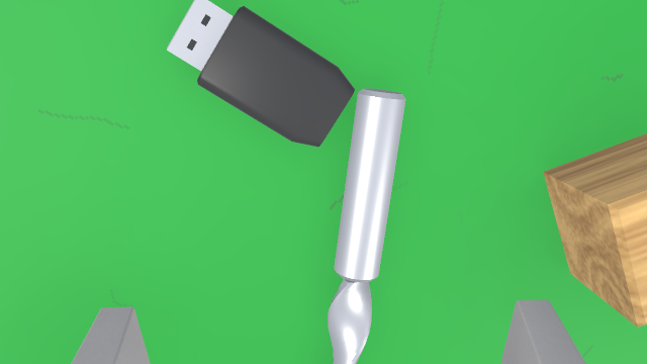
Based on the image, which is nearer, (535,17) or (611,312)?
(535,17)

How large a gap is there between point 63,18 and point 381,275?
97 mm

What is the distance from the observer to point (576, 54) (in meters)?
0.145

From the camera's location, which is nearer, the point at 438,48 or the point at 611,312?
the point at 438,48

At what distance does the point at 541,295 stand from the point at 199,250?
91 mm

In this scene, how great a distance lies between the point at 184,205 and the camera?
0.146 metres

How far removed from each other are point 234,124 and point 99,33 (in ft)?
0.119

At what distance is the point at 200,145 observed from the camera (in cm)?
14.3

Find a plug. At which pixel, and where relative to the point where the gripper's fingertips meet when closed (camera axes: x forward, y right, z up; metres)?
(263, 70), offset (-0.005, -0.014, 0.060)

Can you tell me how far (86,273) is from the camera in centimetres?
14.8

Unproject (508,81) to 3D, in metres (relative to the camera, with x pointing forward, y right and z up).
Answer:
(0.145, 0.045, 0.024)

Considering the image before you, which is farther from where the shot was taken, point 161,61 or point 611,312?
point 611,312

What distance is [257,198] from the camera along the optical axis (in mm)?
147

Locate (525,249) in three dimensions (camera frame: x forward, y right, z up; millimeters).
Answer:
(156, 53, -18)

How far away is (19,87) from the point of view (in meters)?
0.136

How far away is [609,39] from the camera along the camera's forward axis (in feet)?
0.474

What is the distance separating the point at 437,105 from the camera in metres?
0.145

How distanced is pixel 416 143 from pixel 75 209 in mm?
85
